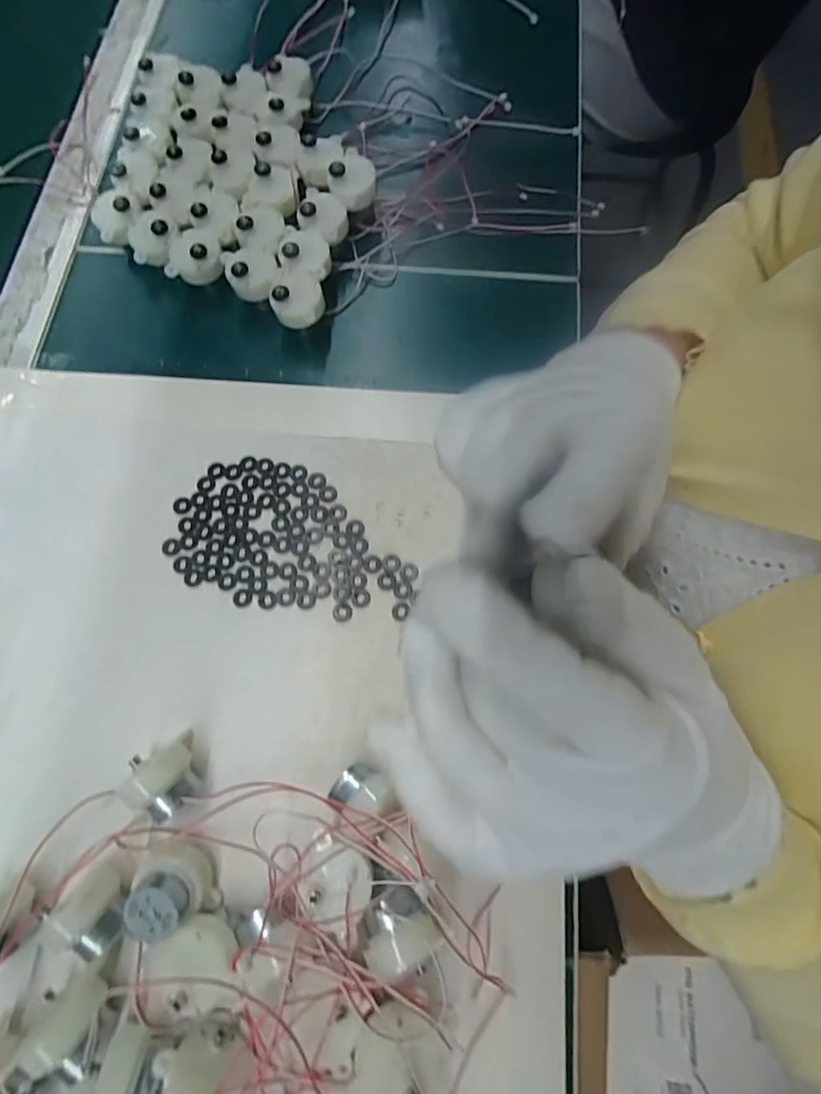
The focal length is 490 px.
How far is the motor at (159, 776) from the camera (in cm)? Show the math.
Endpoints: (192, 732), (123, 802)
Real size ≈ 4.7 cm
Size in pixels = √((192 - 123)² + (802 - 732)²) = 98 px
Distance = focal length × real size / size in pixels = 490 × 4.7 / 98 = 23.5 cm
